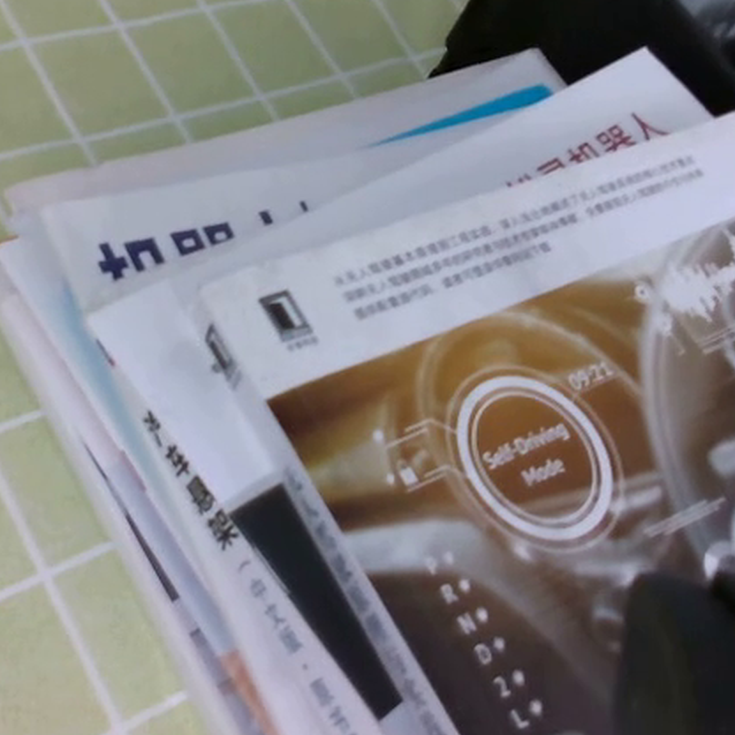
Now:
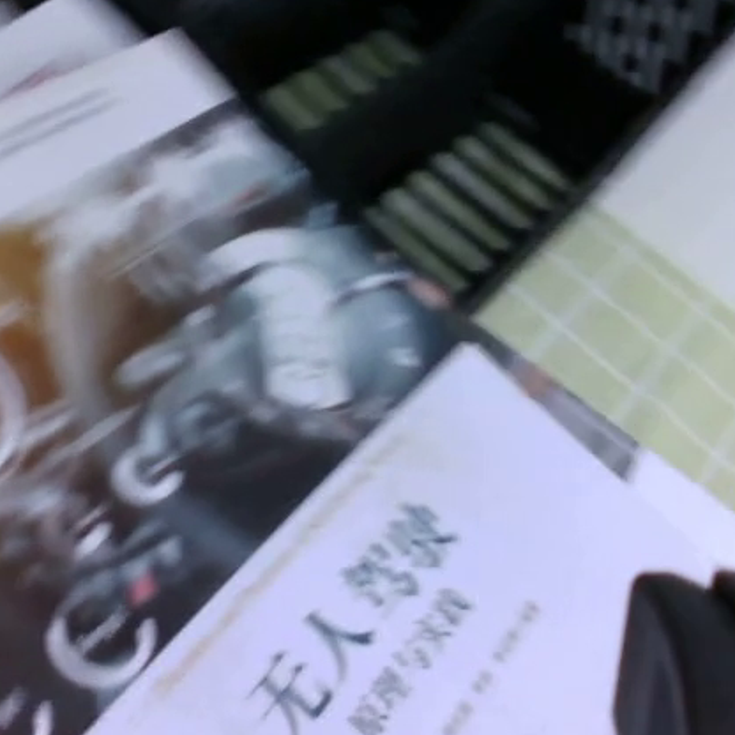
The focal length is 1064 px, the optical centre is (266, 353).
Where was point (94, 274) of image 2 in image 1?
[684, 347]
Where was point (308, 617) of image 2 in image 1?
out of view
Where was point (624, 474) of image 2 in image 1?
out of view
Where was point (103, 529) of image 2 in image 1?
hidden
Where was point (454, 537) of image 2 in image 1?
out of view
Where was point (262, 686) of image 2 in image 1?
out of view
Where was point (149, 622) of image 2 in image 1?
hidden
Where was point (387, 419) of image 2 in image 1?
out of view
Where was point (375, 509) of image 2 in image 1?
out of view
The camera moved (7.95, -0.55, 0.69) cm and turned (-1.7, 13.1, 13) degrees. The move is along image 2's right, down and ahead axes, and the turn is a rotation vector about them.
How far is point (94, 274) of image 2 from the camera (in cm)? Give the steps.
Same point in image 1: (684, 347)
Lens distortion: small
Corrected for the turn = (684, 347) rotated by (1.7, -13.1, -13) degrees = (410, 255)
Parallax in x = 410 - 94 = 316 px
Pixels from centre = 410 - 266 = 144 px
Depth = (focal length · move right - pixels from centre · move ahead) / parallax = (1064 · 7.95 - 144 · 0.69) / 316 = (8458.8 - 99.36) / 316 = 8359.44 / 316 = 26.5 cm
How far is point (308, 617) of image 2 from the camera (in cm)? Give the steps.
Same point in image 1: out of view, so can't triangulate
Depth ≈ 23.6 cm
